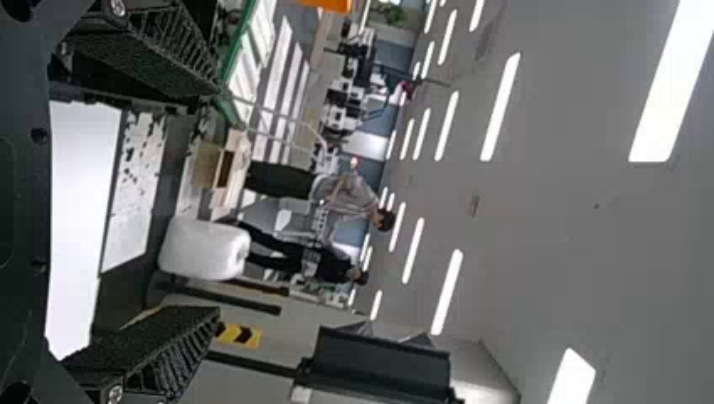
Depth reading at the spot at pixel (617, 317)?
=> Around 1.95 meters.
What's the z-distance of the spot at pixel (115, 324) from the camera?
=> Around 2.13 meters.
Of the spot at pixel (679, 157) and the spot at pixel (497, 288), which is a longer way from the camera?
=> The spot at pixel (497, 288).
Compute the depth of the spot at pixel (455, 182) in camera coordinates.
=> Around 5.47 meters.
